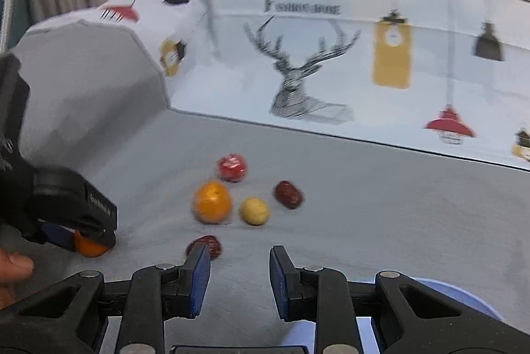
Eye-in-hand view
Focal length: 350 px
How must the wrinkled red date at <287, 194> translate in the camera frame (left/right, up/down, forward/back) to arrive where the yellow-green fruit at <254, 211> is? I need it in millimeters. No need to be exact.
Left by 35 millimeters; down by 15 millimeters; back by 20 millimeters
Does the red fruit at <231, 167> measure narrower than 70 millimeters? Answer yes or no.
Yes
Is the orange at <213, 203> narrower than a width of 20 millimeters? Answer yes or no.
No
What displacement of the yellow-green fruit at <254, 211>, in camera-frame left/right, up/down and forward/back, would make it coincide with the red fruit at <231, 167>? I need it in millimeters. No need to be exact.
Left by 23 millimeters; up by 43 millimeters; forward by 48 millimeters
